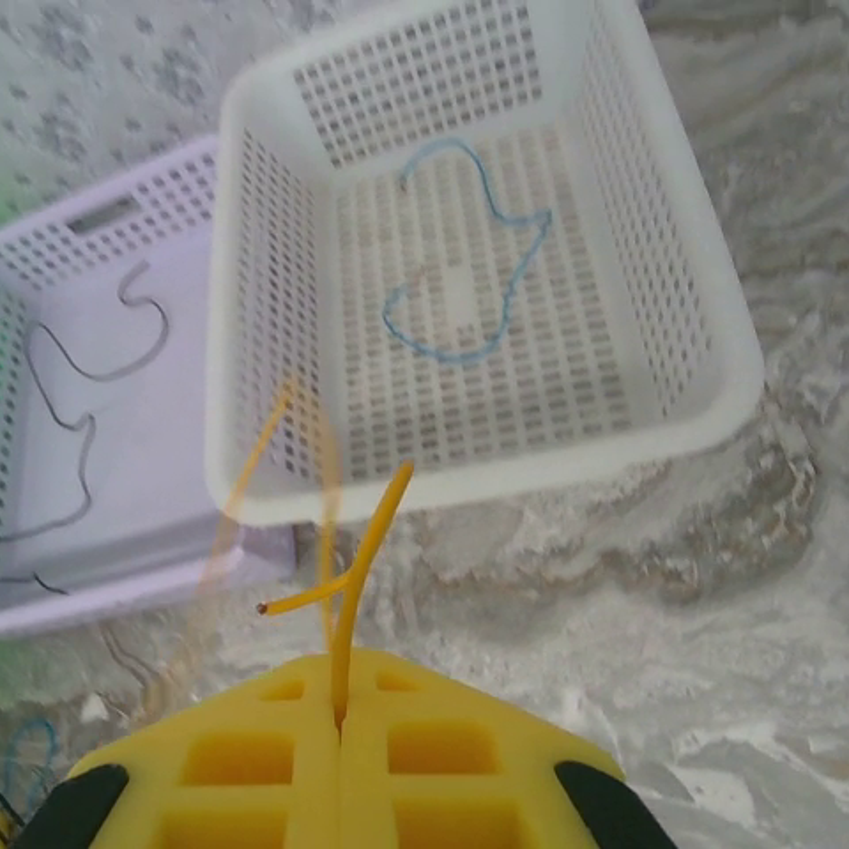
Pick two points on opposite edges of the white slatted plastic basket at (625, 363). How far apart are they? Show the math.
Real size ≈ 26.4 cm
Opposite edges: (213, 289), (709, 206)
Apparent size = √((709 − 213)² + (289 − 206)²) = 503 px
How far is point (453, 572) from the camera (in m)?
0.400
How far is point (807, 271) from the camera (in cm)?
39.0
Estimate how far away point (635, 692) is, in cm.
34.1
